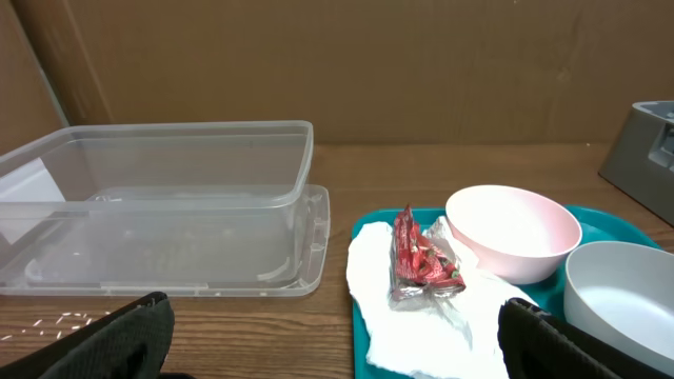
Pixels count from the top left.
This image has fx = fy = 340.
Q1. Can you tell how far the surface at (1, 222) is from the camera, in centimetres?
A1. 28.7 centimetres

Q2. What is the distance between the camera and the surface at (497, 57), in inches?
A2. 20.9 inches

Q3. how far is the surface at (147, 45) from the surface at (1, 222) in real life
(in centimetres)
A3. 37.8 centimetres

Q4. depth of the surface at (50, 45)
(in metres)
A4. 0.567 metres

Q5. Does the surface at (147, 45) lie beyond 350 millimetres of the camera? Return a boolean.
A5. true

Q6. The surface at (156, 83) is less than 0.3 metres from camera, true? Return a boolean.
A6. false

